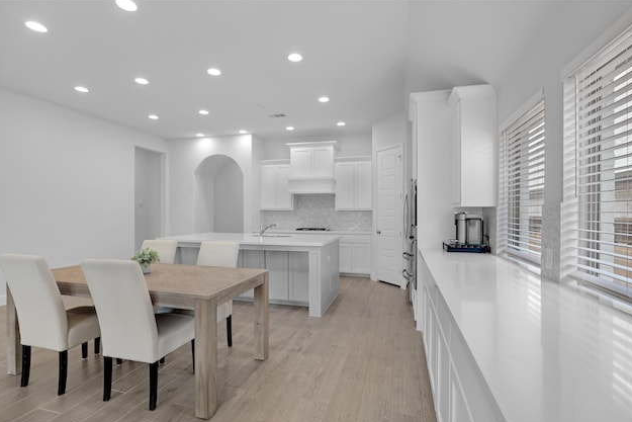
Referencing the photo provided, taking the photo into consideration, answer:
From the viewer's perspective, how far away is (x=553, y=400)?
24.6 inches

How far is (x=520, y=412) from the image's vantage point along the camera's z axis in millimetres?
590

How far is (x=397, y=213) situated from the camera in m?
5.29

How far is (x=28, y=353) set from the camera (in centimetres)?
227

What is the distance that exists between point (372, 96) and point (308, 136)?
2.53 meters

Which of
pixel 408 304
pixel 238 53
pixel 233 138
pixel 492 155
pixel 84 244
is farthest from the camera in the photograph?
pixel 233 138

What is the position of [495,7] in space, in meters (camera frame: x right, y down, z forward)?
(1.03, -1.16, 1.87)

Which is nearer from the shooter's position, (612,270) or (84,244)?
(612,270)

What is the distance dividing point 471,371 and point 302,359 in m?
1.99

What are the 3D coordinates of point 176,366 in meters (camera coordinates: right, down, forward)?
(-1.11, 1.24, 2.57)

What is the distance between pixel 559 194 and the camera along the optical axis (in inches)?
64.3

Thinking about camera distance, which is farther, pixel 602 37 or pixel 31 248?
pixel 31 248

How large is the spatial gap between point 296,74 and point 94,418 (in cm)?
356

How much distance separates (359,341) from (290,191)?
3971 millimetres

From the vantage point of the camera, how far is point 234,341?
3.08m

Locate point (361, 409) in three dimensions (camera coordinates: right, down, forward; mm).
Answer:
(281, 1227, 2002)

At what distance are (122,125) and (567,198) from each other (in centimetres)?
663

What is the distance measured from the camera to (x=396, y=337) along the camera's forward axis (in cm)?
316

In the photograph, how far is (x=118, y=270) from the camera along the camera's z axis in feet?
6.14

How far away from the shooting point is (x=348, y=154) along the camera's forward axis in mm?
6814

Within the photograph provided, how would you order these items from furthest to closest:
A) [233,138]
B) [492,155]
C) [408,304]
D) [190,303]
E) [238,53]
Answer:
[233,138], [408,304], [238,53], [492,155], [190,303]

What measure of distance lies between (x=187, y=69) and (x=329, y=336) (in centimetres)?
327

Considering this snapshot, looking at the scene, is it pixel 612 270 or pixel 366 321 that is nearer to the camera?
pixel 612 270
